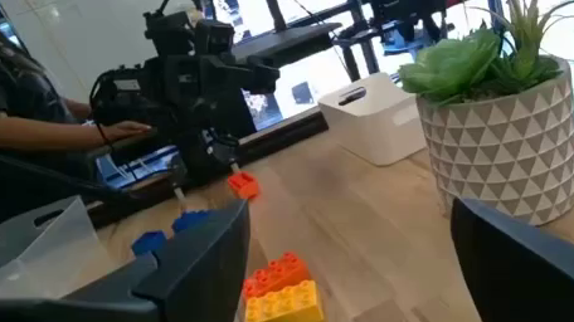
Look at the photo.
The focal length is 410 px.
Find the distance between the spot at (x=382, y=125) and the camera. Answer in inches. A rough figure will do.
Roughly 21 in.

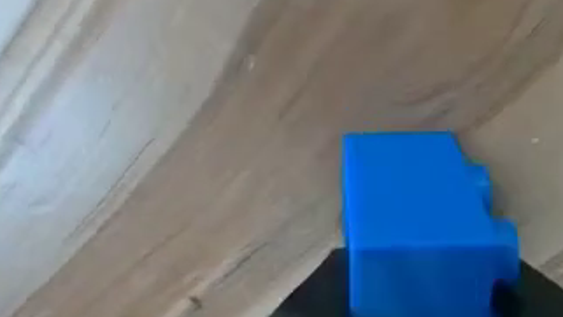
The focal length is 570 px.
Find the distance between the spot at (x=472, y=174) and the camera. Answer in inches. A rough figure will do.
Roughly 4 in.

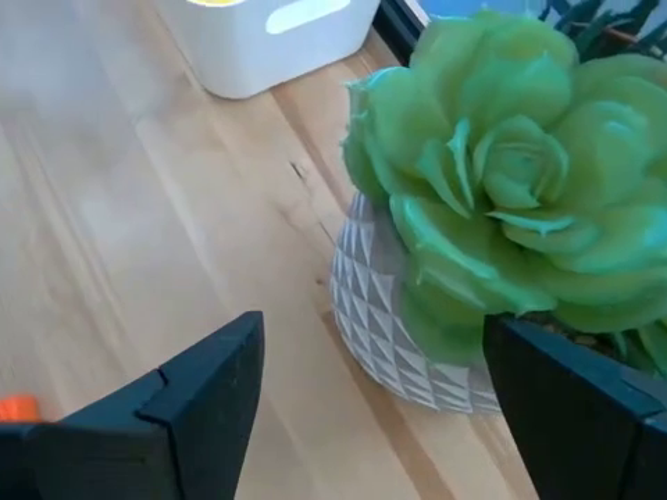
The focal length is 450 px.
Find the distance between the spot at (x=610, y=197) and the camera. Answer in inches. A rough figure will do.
Roughly 4 in.

